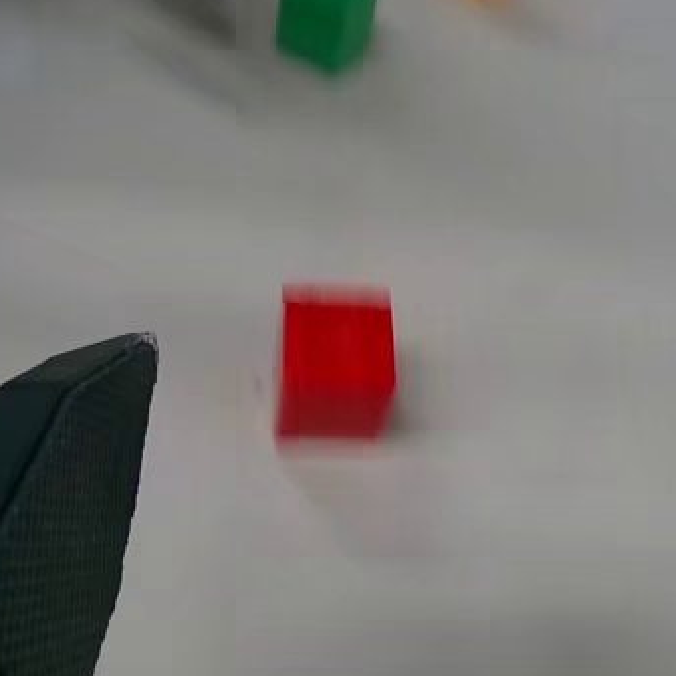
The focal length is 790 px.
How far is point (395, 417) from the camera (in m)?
0.236
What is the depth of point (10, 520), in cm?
6.1
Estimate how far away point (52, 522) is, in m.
0.067
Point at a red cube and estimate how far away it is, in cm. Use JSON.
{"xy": [338, 363], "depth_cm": 20.3}
